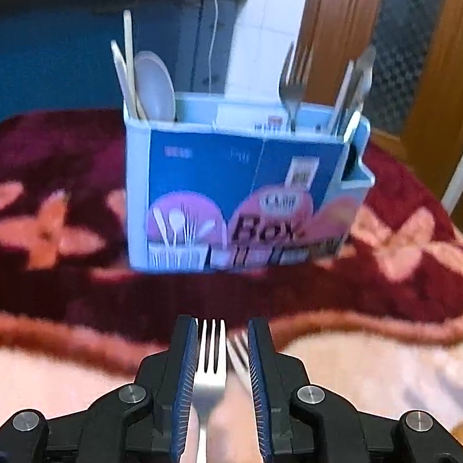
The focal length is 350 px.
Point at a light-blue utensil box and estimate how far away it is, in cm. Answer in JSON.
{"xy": [225, 188], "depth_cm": 21.7}
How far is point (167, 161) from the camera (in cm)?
20.0
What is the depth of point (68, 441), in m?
0.064
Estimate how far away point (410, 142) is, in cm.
139.4
